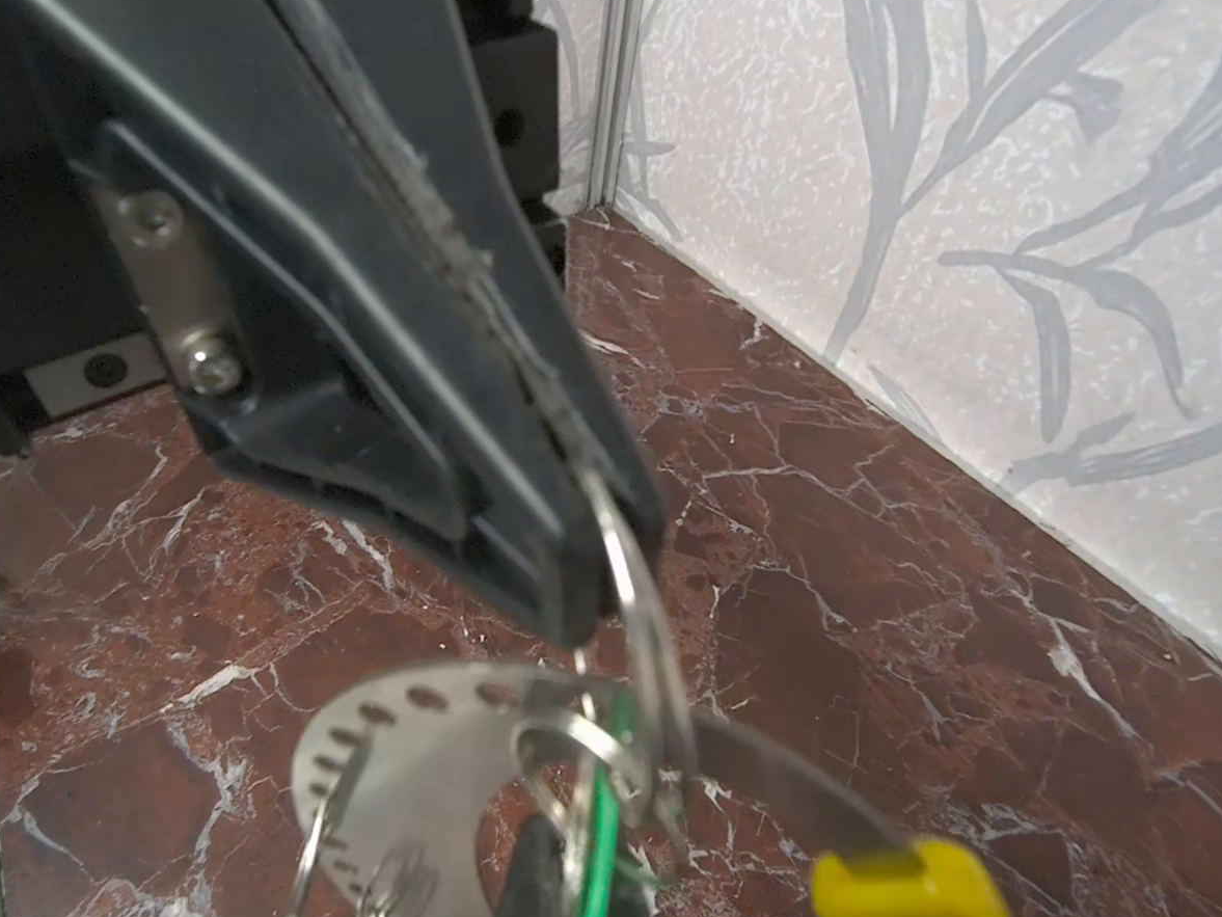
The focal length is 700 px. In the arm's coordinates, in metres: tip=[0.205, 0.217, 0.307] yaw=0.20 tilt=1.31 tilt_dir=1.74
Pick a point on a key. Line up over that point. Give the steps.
Key: at (588, 886)
Spot straight below the gripper: (553, 847)
Error right in the picture ≈ 0.003 m
Error up in the picture ≈ -0.010 m
Picture right, in the arm's axes = (cos(yaw), sin(yaw)) = (cos(0.20), sin(0.20)) = (0.980, 0.199)
Picture up, in the arm's axes = (-sin(yaw), cos(yaw)) = (-0.199, 0.980)
Move = error right × picture right + error up × picture up = 0.003 × (0.980, 0.199) + (-0.010) × (-0.199, 0.980) = (0.005, -0.009) m
Target = tip + move = (0.205, 0.217) + (0.005, -0.009) = (0.210, 0.208) m
Length of the move = √(0.005² + (-0.009)²) = 0.010 m
Lined up to begin with (within 0.02 m)? 0.010 < 0.02, so yes
